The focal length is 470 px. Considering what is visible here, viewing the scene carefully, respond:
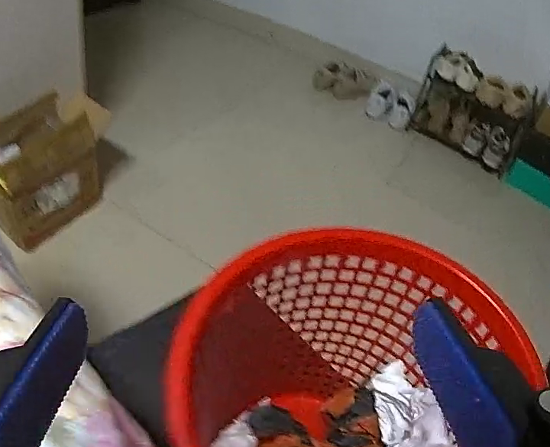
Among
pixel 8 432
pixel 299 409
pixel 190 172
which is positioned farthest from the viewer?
pixel 190 172

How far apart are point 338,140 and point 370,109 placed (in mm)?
233

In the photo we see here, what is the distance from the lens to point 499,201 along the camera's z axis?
56.72 inches

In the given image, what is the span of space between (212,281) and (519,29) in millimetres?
1658

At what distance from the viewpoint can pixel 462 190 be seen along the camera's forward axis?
56.85 inches

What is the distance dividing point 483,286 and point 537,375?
66 mm

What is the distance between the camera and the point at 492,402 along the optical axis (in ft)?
0.244

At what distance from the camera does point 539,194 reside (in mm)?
1465

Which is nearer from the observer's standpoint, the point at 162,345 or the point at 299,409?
the point at 299,409

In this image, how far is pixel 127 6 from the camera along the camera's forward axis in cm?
208.1

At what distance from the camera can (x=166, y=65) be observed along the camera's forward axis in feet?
5.548

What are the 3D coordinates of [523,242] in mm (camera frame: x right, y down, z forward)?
(771, 72, 1318)

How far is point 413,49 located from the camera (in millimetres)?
1703

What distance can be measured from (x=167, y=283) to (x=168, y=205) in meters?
0.244

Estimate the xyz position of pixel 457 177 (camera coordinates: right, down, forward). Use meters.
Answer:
(0.613, -0.144, 1.489)

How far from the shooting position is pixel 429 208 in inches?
53.40

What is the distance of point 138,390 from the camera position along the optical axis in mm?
349

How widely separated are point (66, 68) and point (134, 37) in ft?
2.992

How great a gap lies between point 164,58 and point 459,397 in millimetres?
1838

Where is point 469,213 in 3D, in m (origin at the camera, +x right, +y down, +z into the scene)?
(0.601, -0.022, 1.372)

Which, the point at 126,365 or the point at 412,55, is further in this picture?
the point at 412,55

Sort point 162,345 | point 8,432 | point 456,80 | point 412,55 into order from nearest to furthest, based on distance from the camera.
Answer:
point 8,432 < point 162,345 < point 456,80 < point 412,55

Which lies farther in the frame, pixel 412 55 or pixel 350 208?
pixel 412 55
